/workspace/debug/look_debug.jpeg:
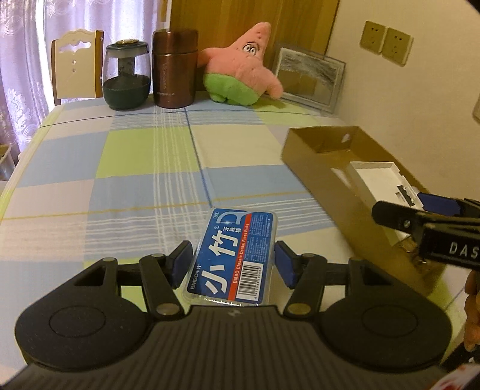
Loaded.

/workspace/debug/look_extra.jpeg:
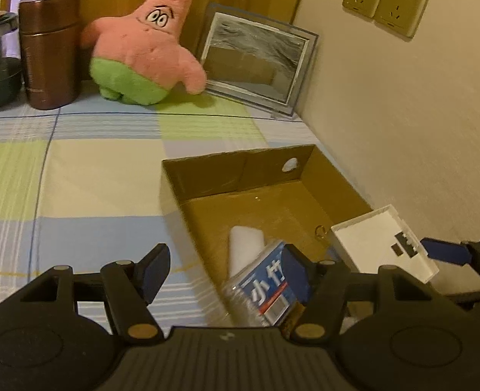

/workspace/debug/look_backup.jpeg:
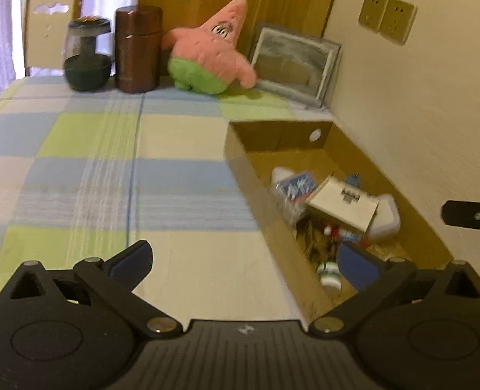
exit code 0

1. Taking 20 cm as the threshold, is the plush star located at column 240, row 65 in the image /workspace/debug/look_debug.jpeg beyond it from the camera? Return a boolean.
true
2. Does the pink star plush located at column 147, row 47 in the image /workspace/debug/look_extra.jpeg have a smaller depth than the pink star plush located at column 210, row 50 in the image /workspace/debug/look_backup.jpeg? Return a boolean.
true
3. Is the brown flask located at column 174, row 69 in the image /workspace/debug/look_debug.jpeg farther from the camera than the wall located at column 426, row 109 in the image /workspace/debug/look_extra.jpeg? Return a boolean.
true
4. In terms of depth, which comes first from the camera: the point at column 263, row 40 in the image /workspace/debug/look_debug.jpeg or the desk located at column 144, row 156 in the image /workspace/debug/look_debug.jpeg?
the desk located at column 144, row 156 in the image /workspace/debug/look_debug.jpeg
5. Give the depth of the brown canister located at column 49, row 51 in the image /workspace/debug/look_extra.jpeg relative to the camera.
~32.6 cm
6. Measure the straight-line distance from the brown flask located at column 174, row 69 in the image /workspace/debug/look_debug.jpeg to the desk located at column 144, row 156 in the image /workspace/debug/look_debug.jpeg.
~23.0 cm
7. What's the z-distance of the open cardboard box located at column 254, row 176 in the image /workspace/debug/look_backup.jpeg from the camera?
~35.6 cm
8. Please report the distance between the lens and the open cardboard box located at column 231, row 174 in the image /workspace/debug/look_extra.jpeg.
~33.4 cm
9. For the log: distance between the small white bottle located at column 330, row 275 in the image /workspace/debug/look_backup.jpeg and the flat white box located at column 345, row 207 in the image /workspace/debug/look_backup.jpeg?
~10.0 cm
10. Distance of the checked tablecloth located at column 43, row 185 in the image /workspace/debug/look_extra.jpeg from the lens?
~28.7 cm
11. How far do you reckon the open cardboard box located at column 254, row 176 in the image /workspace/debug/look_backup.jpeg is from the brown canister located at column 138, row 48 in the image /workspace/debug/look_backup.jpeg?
~40.1 cm
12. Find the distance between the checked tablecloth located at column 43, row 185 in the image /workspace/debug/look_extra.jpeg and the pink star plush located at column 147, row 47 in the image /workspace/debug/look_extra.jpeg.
~24.9 cm
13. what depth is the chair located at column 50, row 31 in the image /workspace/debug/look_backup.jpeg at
~90.5 cm
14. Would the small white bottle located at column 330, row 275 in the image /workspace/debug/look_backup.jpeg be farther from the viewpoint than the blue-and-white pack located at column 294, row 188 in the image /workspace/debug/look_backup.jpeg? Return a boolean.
false
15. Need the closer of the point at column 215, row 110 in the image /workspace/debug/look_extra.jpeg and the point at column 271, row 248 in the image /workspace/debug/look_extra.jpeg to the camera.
the point at column 271, row 248 in the image /workspace/debug/look_extra.jpeg
